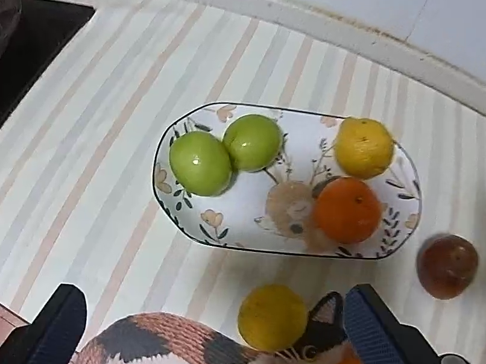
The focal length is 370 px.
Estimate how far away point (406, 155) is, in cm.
36.2
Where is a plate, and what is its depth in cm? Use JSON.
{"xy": [407, 171], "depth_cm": 35.8}
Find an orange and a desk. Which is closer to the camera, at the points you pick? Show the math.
Orange: pixel (348, 211), depth: about 30.7 cm
Desk: pixel (66, 162), depth: about 37.9 cm
Depths: 30.7 < 37.9
Answer: orange
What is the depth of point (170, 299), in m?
0.323
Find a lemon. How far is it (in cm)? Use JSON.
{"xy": [363, 148], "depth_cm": 32.5}
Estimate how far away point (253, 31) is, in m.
0.470
